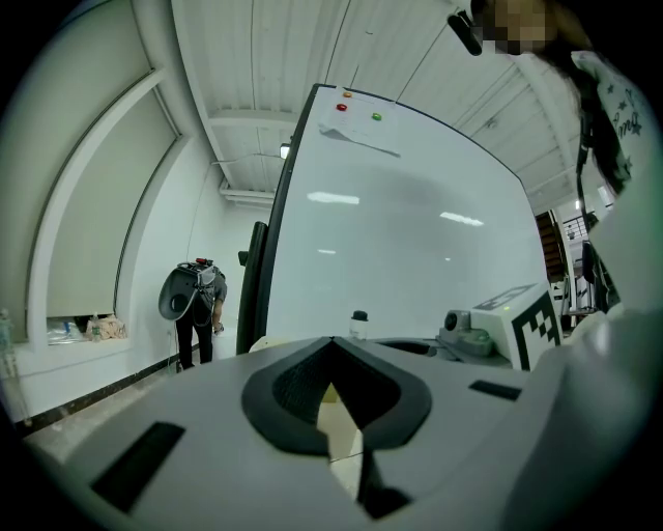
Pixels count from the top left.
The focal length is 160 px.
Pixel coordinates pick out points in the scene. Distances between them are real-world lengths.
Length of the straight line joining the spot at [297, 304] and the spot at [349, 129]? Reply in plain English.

Measured point to point, the spot at [297, 304] and the spot at [349, 129] are 40.4 centimeters apart.

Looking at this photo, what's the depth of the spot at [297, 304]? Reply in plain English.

Relative to the camera, the spot at [297, 304] sits at a depth of 22.0 centimeters.

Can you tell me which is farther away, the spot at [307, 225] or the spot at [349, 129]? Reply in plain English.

From the camera's viewpoint, the farther of the spot at [307, 225] and the spot at [349, 129] is the spot at [349, 129].

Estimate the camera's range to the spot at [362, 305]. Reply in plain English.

Looking through the camera, the spot at [362, 305] is about 23.7 centimeters away.

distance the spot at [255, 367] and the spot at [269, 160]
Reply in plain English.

Between the spot at [255, 367] and the spot at [269, 160], the distance is 227.3 centimeters.

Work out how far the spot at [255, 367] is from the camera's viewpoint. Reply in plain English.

Looking through the camera, the spot at [255, 367] is about 6.4 centimeters away.

